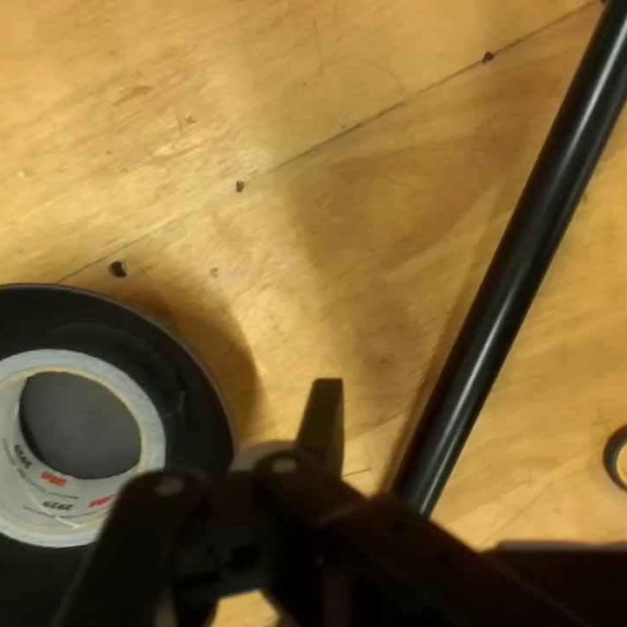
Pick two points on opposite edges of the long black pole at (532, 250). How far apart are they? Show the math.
Real size: about 2.7 cm
Endpoints: (503, 237), (552, 259)
Apparent size = sqrt((552 - 503)^2 + (259 - 237)^2) = 54 px
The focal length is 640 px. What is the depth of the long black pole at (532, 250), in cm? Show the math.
Distance from the camera = focal length * real size / apparent size = 640 * 2.7 / 54 = 32.0 cm
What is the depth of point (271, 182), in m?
0.333
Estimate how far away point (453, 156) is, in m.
0.340
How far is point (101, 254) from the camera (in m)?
0.333
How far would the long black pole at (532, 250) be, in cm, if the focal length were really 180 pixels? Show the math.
Distance from the camera = focal length * real size / apparent size = 180 * 2.7 / 54 = 9.0 cm
